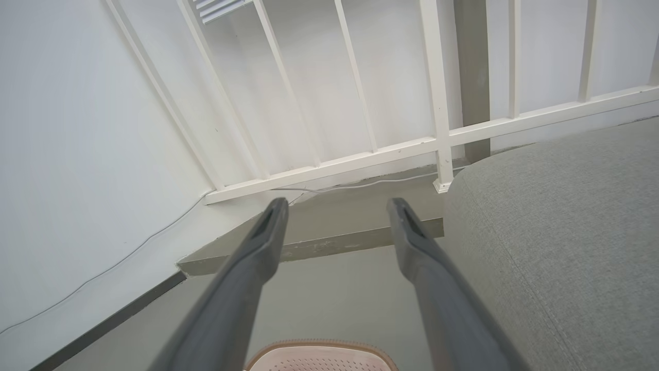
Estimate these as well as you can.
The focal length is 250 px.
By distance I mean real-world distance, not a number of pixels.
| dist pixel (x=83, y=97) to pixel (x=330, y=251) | 86.2 cm |
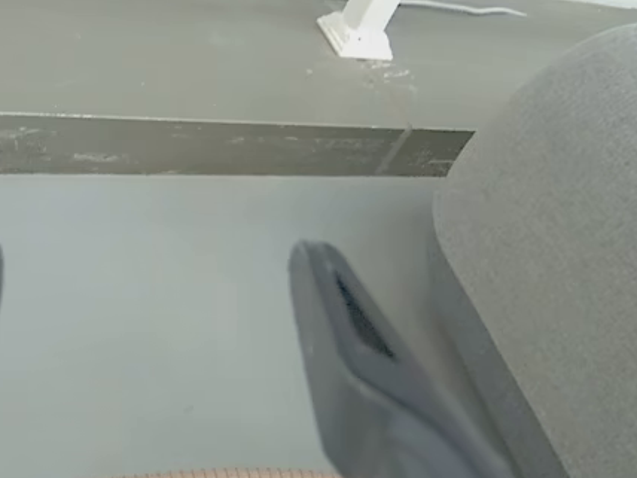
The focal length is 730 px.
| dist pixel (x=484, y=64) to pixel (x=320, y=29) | 22.2 cm |
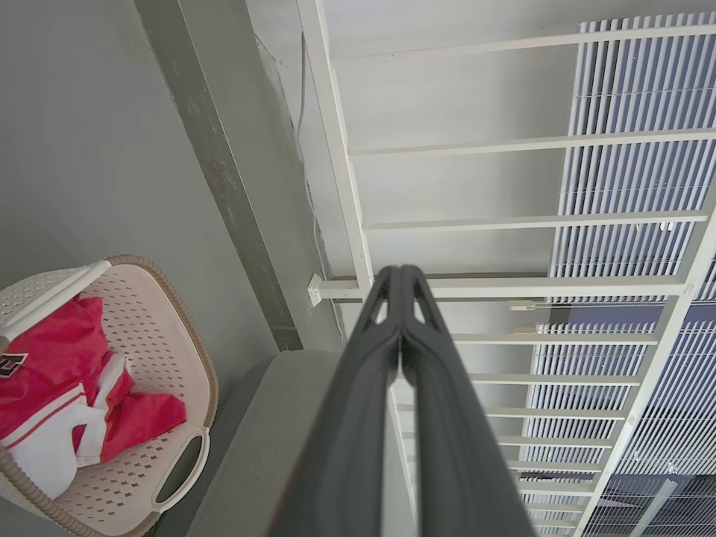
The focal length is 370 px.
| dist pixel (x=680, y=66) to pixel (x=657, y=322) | 70.0 cm |
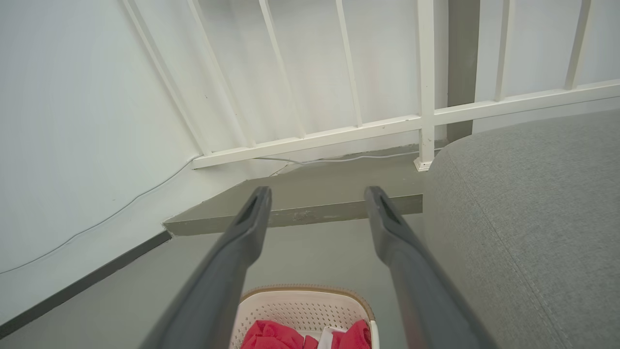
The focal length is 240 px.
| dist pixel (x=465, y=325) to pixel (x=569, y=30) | 98.2 cm |
